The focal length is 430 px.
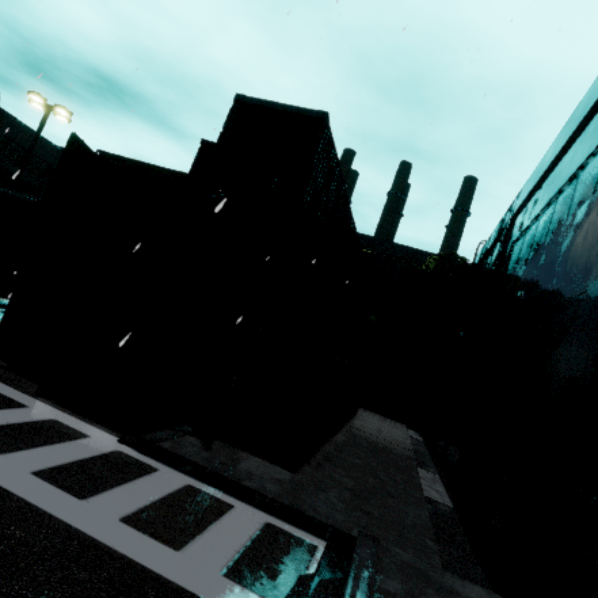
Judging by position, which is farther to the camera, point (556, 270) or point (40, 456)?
point (556, 270)

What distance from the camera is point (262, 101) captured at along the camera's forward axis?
10809 millimetres

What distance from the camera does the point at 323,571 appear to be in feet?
18.8

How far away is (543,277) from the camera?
10442mm

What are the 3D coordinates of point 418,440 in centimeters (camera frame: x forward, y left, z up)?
(2268, -620, -727)

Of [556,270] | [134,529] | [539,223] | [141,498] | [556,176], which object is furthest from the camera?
[539,223]

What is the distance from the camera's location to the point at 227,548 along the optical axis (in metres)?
5.58

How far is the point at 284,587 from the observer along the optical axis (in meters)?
5.17

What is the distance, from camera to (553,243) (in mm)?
10401

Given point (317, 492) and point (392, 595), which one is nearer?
point (392, 595)

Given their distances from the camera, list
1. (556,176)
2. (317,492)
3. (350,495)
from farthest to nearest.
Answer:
(556,176) > (350,495) > (317,492)

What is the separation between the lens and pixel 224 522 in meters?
6.24

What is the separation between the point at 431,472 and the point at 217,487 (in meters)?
10.1

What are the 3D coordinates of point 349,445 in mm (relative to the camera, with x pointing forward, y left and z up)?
(13795, -1587, -4581)

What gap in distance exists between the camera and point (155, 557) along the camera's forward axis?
191 inches

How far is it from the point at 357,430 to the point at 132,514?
13.0 m

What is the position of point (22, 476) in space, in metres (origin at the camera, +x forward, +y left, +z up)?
(5.54, 3.45, -2.21)

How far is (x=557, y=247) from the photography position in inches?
392

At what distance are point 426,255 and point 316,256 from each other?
18139 millimetres

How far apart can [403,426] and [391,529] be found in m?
18.5

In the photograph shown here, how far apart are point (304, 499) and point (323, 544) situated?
94cm

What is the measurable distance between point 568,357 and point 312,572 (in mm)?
5297
